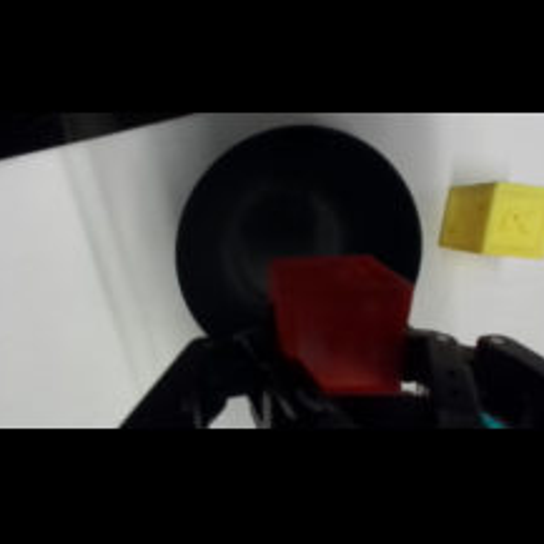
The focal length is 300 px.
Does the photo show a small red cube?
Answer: yes
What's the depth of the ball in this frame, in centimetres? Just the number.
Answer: no ball in view
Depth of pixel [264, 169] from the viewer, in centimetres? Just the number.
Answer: 24.9
